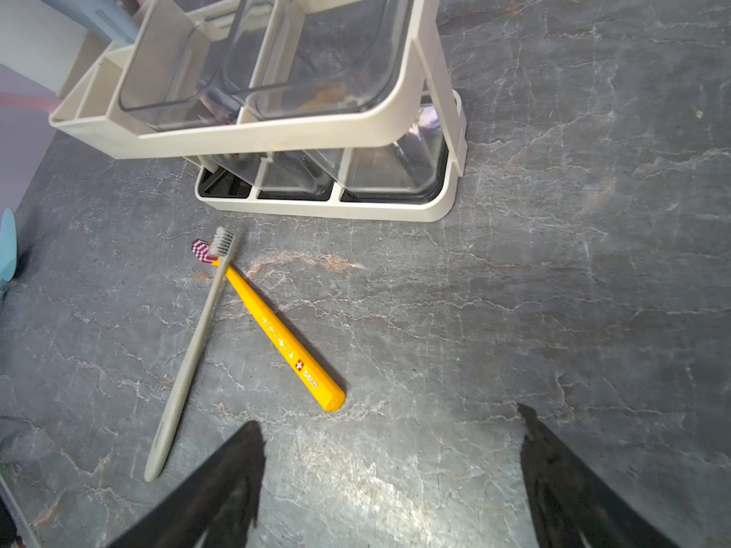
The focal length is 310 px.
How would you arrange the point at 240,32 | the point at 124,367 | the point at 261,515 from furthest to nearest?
the point at 124,367, the point at 261,515, the point at 240,32

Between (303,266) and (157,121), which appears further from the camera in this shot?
(303,266)

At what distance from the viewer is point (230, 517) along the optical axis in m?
0.088

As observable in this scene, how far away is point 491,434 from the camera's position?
0.156 m

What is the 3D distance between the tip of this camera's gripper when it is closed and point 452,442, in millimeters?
85

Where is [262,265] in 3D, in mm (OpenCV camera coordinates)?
(-81, -7, 254)

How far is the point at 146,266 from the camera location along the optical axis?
32.1 centimetres

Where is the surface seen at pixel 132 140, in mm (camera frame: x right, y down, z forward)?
(-132, -71, 185)

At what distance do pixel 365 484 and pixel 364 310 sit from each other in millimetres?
94

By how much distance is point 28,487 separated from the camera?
1.044 feet

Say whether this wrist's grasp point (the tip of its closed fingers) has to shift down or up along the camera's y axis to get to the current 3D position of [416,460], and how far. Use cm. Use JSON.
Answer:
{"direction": "down", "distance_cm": 4.7}

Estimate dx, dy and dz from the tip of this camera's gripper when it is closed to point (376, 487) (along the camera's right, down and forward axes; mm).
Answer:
(-2, 64, 80)

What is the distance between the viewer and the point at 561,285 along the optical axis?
156 mm

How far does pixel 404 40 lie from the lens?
11.4 cm

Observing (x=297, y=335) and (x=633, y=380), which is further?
(x=297, y=335)

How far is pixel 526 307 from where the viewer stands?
0.529 feet

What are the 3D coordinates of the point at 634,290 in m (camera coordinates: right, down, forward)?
(0.133, 0.008, 0.141)

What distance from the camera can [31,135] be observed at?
509 millimetres

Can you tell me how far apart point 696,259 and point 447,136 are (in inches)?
5.19

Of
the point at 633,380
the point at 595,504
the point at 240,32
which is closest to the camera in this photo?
the point at 595,504

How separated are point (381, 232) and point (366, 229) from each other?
0.49 inches

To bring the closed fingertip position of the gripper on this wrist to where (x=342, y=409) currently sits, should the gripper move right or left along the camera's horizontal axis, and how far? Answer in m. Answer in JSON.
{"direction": "left", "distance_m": 0.022}

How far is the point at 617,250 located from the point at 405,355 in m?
0.125

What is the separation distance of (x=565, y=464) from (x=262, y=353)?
20.1cm

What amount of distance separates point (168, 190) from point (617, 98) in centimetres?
39.1

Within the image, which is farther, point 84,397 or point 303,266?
point 84,397

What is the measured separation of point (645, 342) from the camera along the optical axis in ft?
0.444
